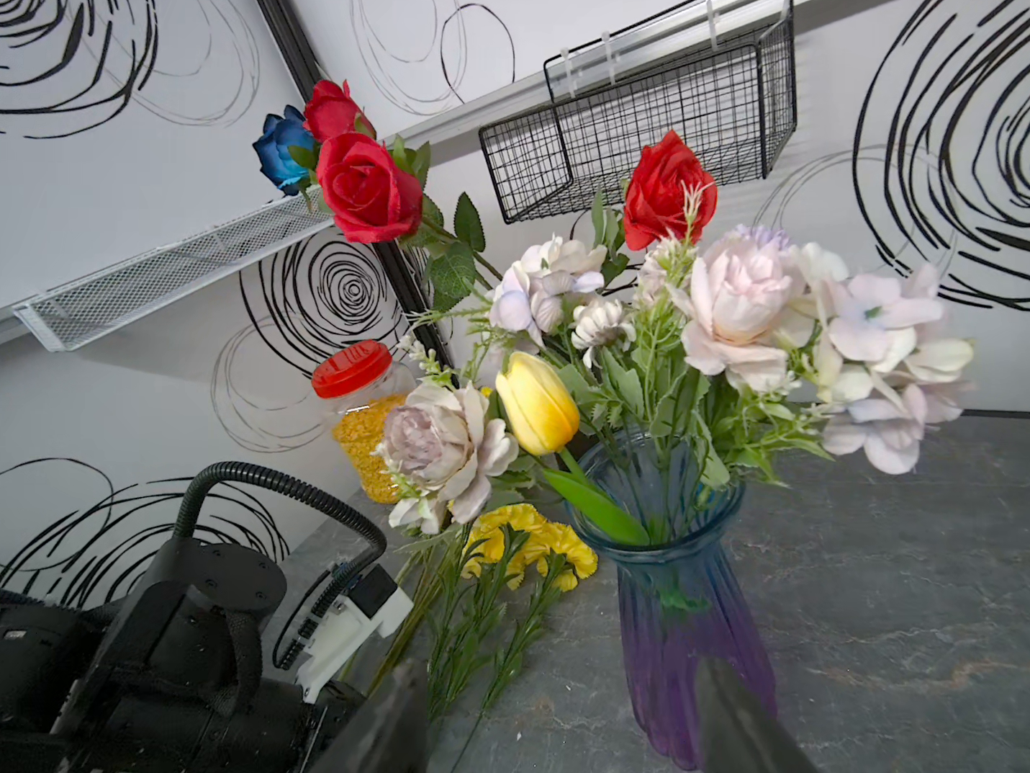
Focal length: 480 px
approx. length of the yellow tulip near 540,408 (cm) = 4.6
estimated width of the yellow tulip near 540,408 (cm) = 2.9
camera-to-jar near 363,384 distance (cm) = 63.9
distance from camera to the vase near 684,612 (cm) = 27.7
distance the vase near 684,612 to the jar near 363,384 (cm) = 51.2
